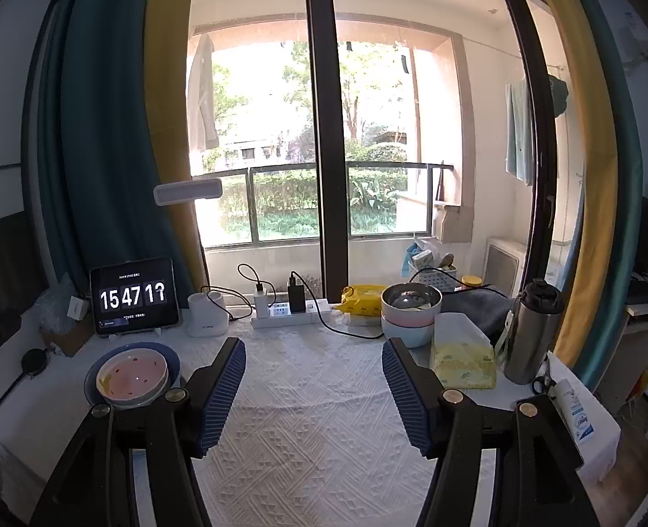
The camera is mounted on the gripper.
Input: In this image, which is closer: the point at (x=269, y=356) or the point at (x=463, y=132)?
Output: the point at (x=269, y=356)
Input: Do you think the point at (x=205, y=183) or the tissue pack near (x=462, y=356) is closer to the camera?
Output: the tissue pack near (x=462, y=356)
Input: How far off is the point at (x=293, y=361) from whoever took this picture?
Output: 50.2 cm
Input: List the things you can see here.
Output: A digital clock, bowls, a power strip with plugs and cables, a yellow packet, a tissue pack, a dark flask, a white tube, curtains and two gripper arms.
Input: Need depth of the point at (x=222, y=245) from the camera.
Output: 217.0 cm
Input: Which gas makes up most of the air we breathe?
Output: Nitrogen
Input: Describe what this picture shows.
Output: Two dark gripper arms reach over a cloth-covered table with bowls, a clock and other household items, in front of a glass door with a balcony and greenery beyond.
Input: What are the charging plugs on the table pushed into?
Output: A white power strip
